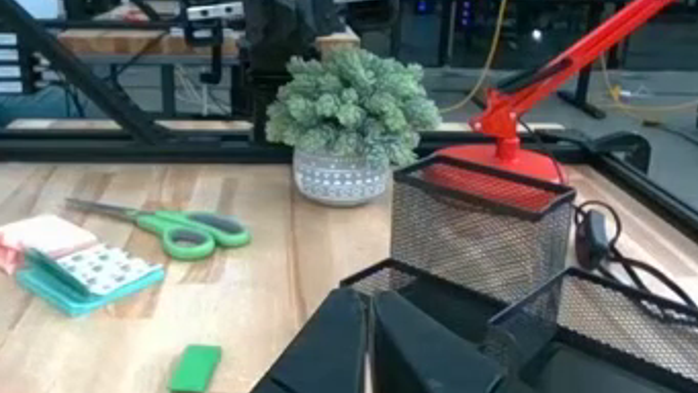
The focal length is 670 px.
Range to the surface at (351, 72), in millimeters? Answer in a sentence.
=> The depth of the surface at (351, 72) is 586 mm.
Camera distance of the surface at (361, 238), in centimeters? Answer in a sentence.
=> In camera coordinates, the surface at (361, 238) has a depth of 56.4 cm.
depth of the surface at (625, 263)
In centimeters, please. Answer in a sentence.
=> The surface at (625, 263) has a depth from the camera of 51.7 cm.
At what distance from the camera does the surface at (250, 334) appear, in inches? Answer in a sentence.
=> The estimated depth of the surface at (250, 334) from the camera is 16.5 in.
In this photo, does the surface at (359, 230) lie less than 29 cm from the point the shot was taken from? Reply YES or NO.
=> NO
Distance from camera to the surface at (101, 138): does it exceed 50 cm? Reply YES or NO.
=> YES
